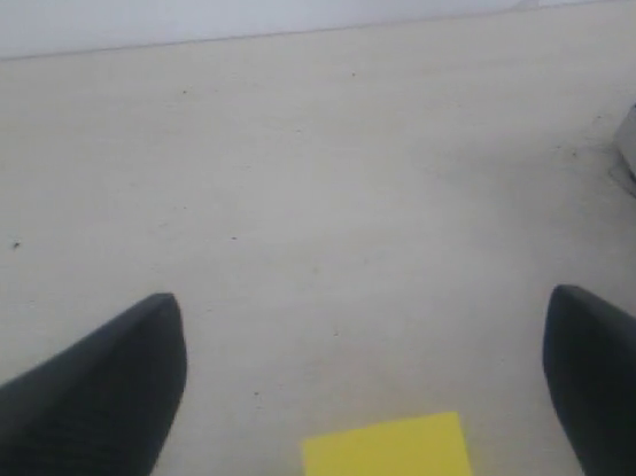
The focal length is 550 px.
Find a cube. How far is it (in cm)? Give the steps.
Position in the image: (390, 463)
Opposite edges: (303, 457), (467, 457)
Size in the image = 467 - 303 = 164 px
Physical size: about 6.0 cm
Depth = focal length * physical size / size in the image = 550 * 6.0 / 164 = 20.1 cm
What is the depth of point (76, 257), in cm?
31.7
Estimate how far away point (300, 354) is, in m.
0.287
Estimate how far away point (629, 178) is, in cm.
35.4
